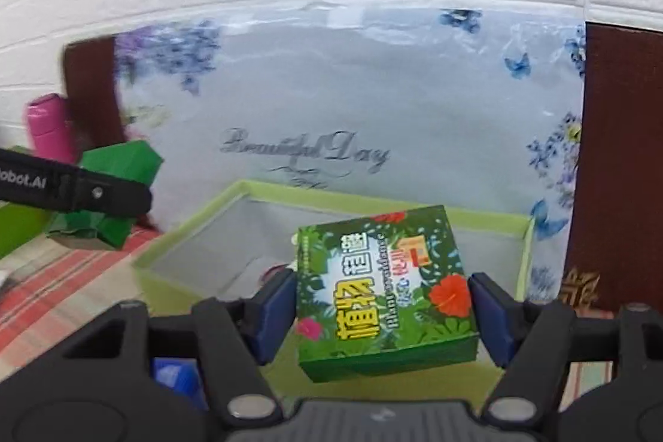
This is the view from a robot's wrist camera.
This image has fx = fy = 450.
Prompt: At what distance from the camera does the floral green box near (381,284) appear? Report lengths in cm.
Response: Around 13.7 cm

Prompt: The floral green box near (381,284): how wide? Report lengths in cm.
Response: Around 5.3 cm

